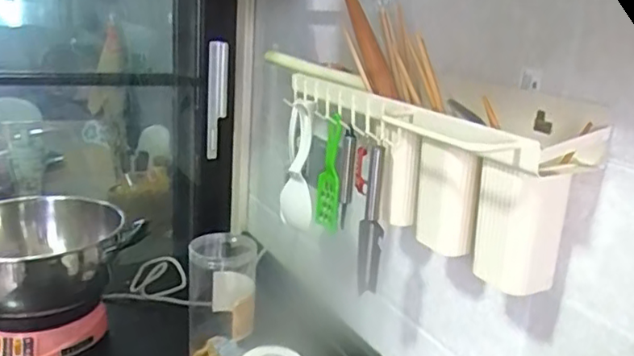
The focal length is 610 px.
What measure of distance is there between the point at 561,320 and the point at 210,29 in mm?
1048

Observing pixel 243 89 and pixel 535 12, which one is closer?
pixel 535 12

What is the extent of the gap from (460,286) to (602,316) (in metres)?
0.182

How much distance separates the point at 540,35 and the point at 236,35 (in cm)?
72.9

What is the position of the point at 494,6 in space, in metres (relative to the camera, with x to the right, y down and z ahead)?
(0.191, -0.185, 0.651)

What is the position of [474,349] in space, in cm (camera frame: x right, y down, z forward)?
(18.8, 20.4, 72.3)

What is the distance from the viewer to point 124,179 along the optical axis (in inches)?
56.74

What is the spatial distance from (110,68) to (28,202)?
0.390 meters

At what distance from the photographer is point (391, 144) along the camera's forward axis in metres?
0.705

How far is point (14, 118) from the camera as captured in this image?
7.553ft

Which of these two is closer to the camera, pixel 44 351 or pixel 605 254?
pixel 605 254

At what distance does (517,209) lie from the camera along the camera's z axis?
0.556m

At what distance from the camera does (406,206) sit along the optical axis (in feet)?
2.405

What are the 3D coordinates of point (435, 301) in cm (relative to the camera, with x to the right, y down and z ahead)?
(15.1, 15.7, 77.2)

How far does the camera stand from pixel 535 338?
639 millimetres

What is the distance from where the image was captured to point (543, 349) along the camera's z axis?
0.633m

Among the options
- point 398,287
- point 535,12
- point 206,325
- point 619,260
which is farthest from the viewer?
point 206,325

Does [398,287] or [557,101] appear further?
[398,287]

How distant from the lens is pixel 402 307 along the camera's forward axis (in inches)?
33.74

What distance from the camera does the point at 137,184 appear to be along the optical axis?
1481mm

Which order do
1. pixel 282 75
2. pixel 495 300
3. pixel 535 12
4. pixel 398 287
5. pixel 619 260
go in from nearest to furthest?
1. pixel 619 260
2. pixel 535 12
3. pixel 495 300
4. pixel 398 287
5. pixel 282 75

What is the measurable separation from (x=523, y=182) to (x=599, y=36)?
0.152 metres

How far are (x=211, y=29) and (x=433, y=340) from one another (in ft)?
2.988
